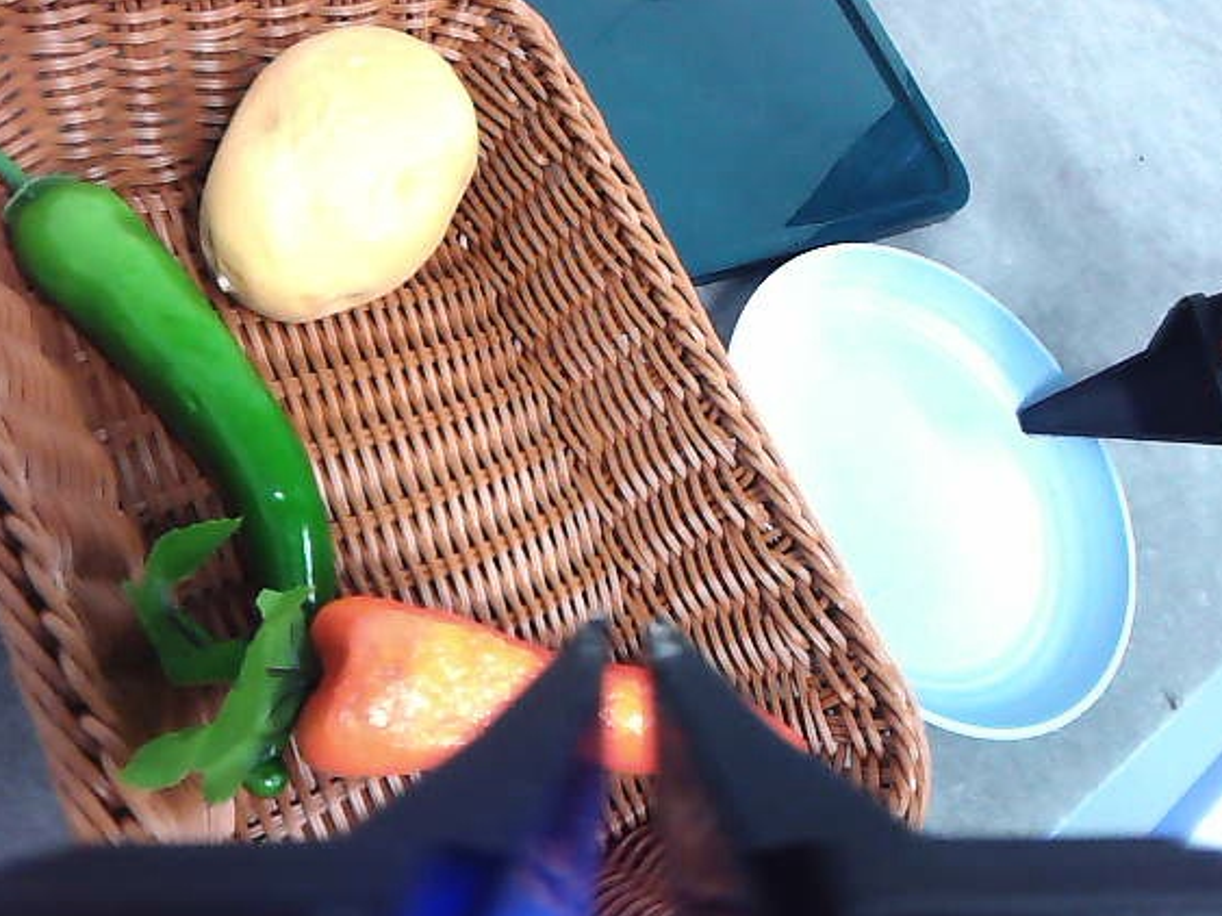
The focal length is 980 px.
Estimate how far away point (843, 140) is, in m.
0.47
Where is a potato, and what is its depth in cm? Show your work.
Position in the image: (341, 172)
Endpoints: (271, 317), (407, 33)
Size in pixels = √((407 − 271)² + (317 − 33)²) = 315 px
True size ≈ 8.9 cm
Depth = focal length × true size ÷ size in pixels = 980 × 8.9 ÷ 315 = 27.7 cm
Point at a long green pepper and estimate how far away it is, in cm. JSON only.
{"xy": [168, 328], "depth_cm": 24.5}
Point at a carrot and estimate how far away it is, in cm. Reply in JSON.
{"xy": [428, 689], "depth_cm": 21.7}
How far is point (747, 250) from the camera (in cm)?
40.7
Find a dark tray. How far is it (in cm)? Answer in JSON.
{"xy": [754, 92], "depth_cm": 45.3}
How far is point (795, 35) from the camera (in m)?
0.49
